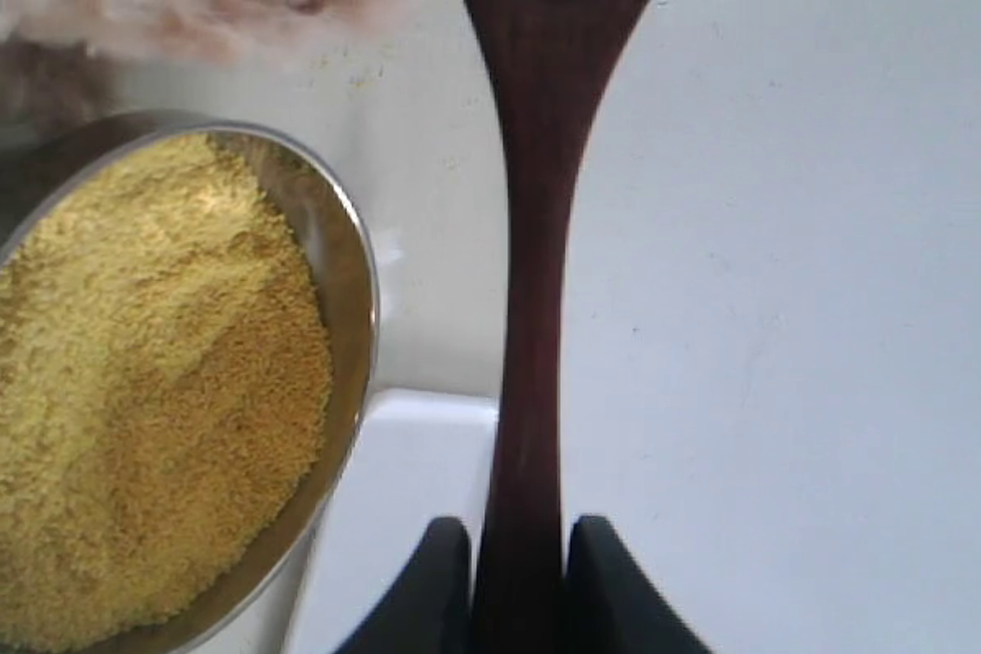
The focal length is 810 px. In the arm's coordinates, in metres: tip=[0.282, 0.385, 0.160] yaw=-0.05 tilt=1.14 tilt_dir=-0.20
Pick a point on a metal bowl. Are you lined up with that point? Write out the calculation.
Metal bowl: at (38, 176)
Going straight down, the gripper lands: left of the picture
Gap right in the picture ≈ 0.019 m
Gap up in the picture ≈ 0.039 m
Picture right, in the arm's axes = (cos(yaw), sin(yaw)) = (cos(-0.05), sin(-0.05)) = (0.999, -0.050)
Picture up, in the arm's axes = (-sin(yaw), cos(yaw)) = (0.050, 0.999)
Move = gap right × picture right + gap up × picture up = 0.019 × (0.999, -0.050) + 0.039 × (0.050, 0.999) = (0.021, 0.038) m
New position = tip + move = (0.282, 0.385) + (0.021, 0.038) = (0.303, 0.423) m
Length of the move = √(0.021² + 0.038²) = 0.043 m
Lined up (within 0.02 m)? 0.043 ≥ 0.02, so no
